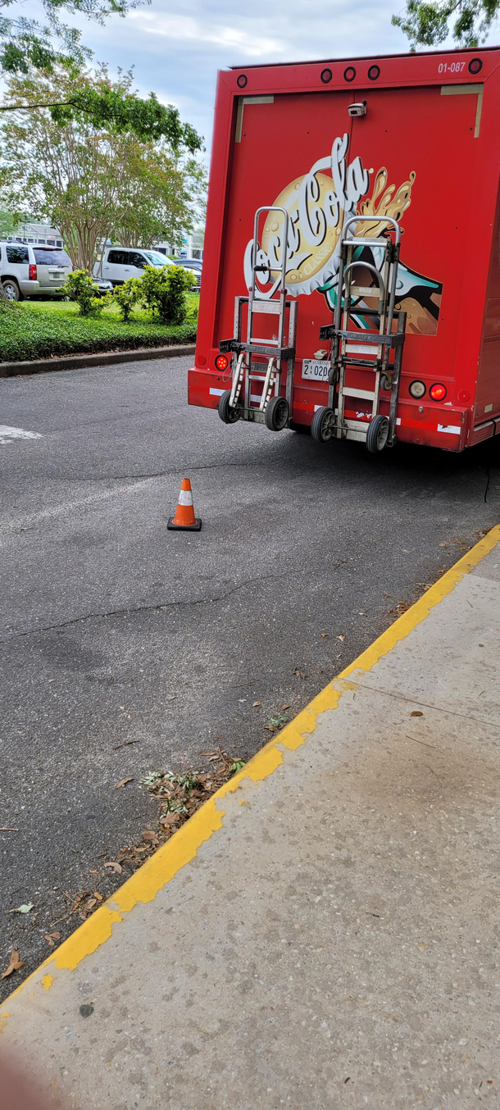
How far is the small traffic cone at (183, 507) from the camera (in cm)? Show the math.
Edge pixels: (187, 478), (183, 531)
Actual span ≈ 38.8 cm
Span in the image = √((187 - 183)² + (531 - 478)²) = 53 px
Focal length ≈ 830 px
Distance from the camera = focal length · actual span / span in the image = 830 · 38.8 / 53 = 607.6 cm
